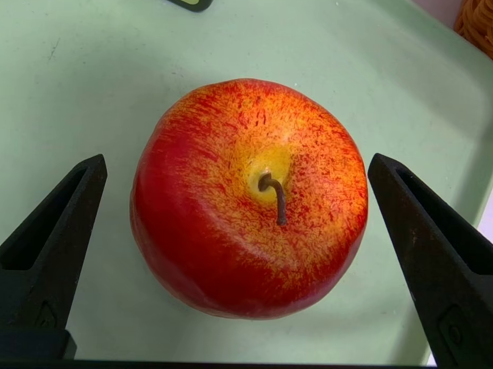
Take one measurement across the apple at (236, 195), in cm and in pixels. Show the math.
Actual span ≈ 6.8 cm
Edge pixels: (142, 153), (358, 249)
Span in pixels = √((358 - 142)² + (249 - 153)²) = 236 px
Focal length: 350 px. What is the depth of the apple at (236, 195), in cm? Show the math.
Depth = focal length · actual span / span in pixels = 350 · 6.8 / 236 = 10.1 cm
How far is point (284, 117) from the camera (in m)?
0.101
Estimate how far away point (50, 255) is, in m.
0.077
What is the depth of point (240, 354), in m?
0.148
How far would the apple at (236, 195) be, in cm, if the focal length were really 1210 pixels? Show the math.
Depth = focal length · actual span / span in pixels = 1210 · 6.8 / 236 = 34.9 cm
